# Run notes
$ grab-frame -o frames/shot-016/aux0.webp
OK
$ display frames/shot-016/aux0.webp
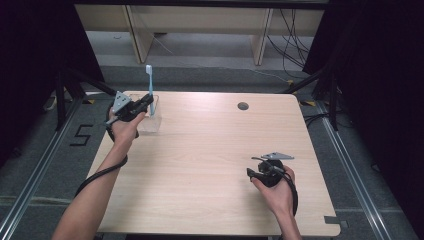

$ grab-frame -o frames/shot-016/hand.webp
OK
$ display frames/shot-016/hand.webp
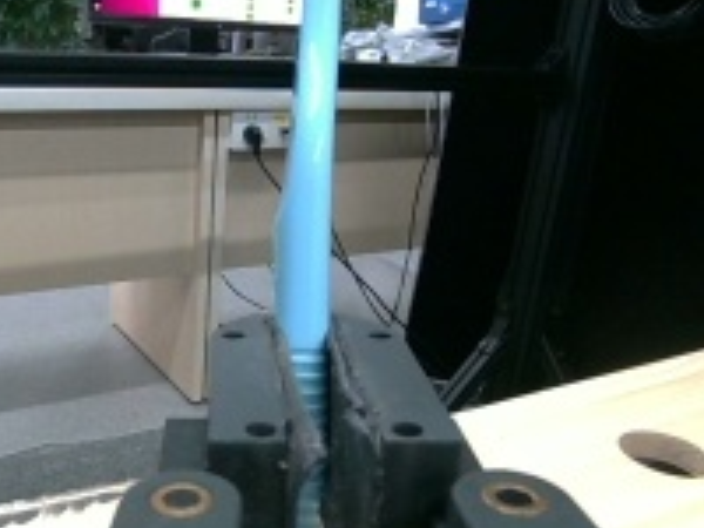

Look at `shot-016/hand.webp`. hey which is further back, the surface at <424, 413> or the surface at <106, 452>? surface at <106, 452>
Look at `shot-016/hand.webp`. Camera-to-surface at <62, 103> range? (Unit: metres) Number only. 1.28
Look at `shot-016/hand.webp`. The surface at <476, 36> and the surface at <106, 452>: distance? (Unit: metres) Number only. 1.06
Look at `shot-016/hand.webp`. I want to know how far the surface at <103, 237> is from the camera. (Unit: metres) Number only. 1.44
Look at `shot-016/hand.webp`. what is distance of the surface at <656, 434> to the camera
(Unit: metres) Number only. 0.47
